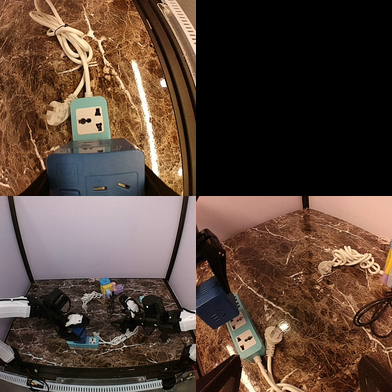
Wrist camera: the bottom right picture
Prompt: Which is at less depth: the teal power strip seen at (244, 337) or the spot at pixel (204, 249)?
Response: spot at pixel (204, 249)

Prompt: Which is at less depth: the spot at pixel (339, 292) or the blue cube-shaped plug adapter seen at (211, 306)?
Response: blue cube-shaped plug adapter seen at (211, 306)

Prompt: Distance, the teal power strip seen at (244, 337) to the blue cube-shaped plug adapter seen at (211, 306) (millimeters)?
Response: 90

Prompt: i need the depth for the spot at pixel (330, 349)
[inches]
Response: 9.5

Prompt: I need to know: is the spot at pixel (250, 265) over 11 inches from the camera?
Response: yes

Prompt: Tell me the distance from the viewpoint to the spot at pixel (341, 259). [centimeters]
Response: 34.9

